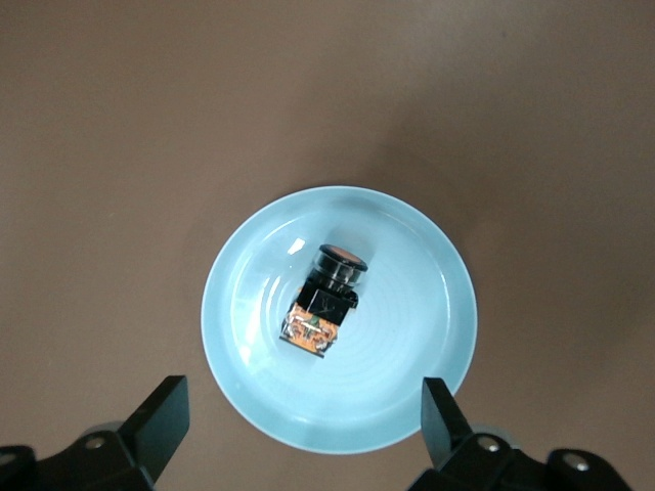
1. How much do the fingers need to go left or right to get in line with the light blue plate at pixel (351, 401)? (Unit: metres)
Right: 0.025 m
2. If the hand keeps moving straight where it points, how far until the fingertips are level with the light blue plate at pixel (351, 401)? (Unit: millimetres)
115 mm
